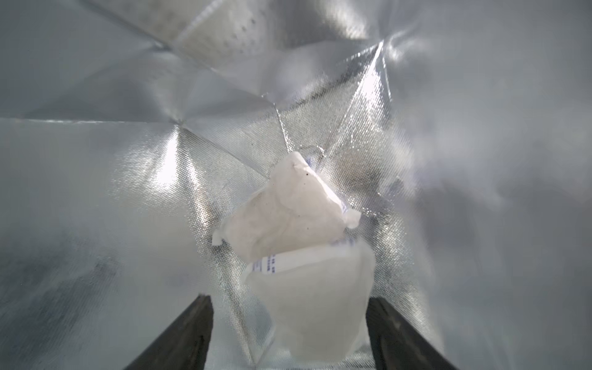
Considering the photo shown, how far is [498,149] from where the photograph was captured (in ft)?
0.455

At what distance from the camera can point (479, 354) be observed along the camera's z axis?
0.514 ft

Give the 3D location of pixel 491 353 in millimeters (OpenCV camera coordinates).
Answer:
(151, 116, 155)

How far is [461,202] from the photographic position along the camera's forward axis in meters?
0.147

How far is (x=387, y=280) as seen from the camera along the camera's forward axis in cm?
16.4

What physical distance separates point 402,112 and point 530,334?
173mm

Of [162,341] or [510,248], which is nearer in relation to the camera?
[162,341]

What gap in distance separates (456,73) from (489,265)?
0.417 ft

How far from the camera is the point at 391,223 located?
0.159 metres

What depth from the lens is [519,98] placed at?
0.435 ft

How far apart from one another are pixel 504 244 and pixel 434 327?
7.6 centimetres

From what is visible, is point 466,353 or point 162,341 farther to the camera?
point 466,353

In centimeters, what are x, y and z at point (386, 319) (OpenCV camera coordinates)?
(3.8, 4.8, 8.1)

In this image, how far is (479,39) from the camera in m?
0.133

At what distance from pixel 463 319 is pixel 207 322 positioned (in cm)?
18.4

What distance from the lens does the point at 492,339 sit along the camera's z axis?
15.4 centimetres
